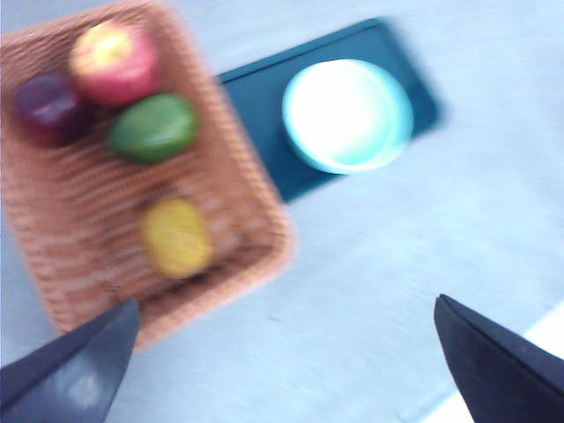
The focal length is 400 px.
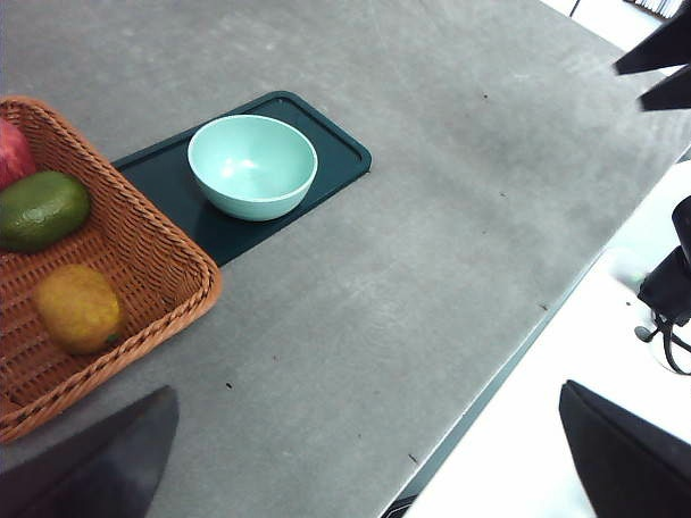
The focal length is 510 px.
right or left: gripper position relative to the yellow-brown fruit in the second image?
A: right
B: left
A
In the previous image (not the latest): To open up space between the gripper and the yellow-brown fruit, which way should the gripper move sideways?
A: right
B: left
A
